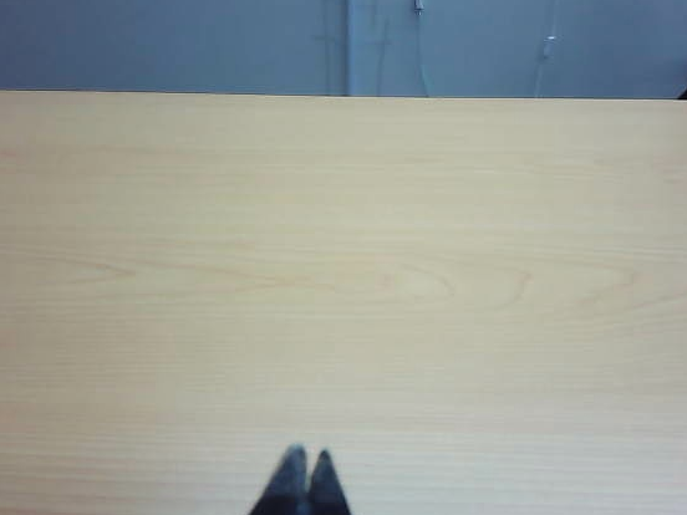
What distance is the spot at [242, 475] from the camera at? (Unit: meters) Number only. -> 0.261
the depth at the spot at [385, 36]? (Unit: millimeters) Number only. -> 1120
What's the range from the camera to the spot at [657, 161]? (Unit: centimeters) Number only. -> 54.3
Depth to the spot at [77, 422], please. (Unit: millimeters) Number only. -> 288
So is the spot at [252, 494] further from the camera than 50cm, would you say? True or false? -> false
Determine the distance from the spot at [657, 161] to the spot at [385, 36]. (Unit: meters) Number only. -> 0.710
